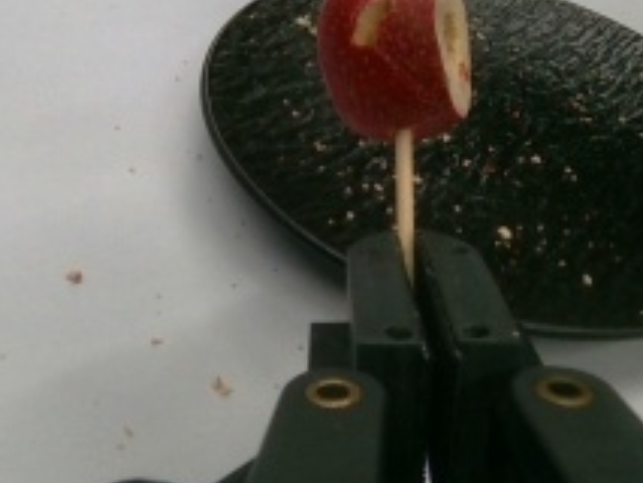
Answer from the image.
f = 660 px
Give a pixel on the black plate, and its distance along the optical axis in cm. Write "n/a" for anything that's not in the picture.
(605, 161), 24.3 centimeters
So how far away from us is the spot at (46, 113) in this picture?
23.5 centimeters
